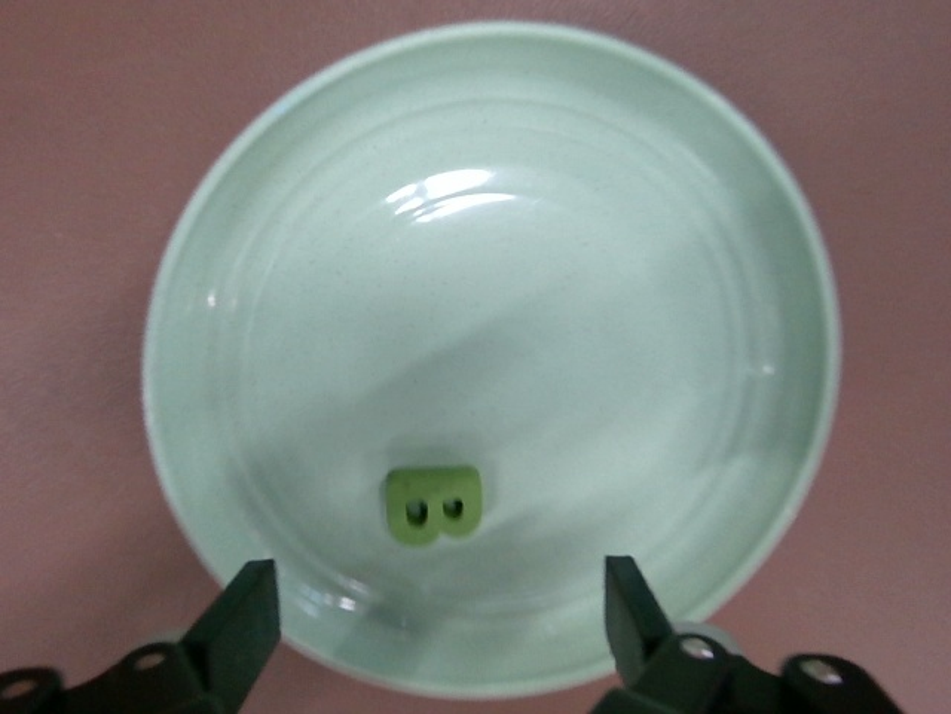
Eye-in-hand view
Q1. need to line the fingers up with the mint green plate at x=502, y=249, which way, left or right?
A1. Right.

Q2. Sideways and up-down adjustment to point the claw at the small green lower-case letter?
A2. Left: 0.4 cm, up: 1.2 cm.

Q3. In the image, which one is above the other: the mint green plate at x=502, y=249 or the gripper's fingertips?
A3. The mint green plate at x=502, y=249.

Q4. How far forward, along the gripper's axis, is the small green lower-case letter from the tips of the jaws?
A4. 2.1 cm.

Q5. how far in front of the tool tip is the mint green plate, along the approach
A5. 2.1 cm.

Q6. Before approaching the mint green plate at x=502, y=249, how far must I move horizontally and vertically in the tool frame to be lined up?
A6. Right: 1.8 cm, up: 9.1 cm.

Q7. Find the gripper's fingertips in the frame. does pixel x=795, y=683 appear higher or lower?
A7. Lower.

